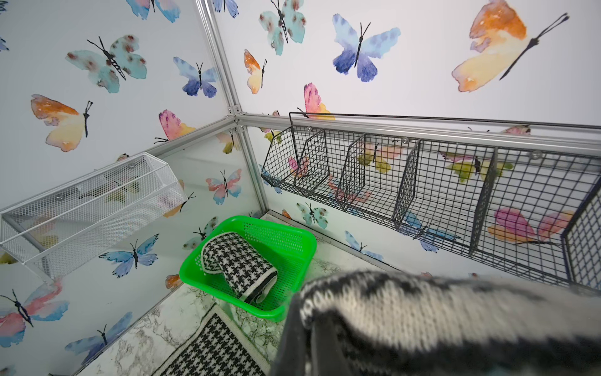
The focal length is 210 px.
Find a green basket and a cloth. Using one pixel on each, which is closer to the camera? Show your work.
Green basket: at (286, 246), depth ≈ 71.1 cm
Cloth: at (228, 255), depth ≈ 61.1 cm
Depths: 61.1 < 71.1
Closer: cloth
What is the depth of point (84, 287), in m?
0.556
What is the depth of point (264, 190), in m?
0.927
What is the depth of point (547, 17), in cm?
26.9
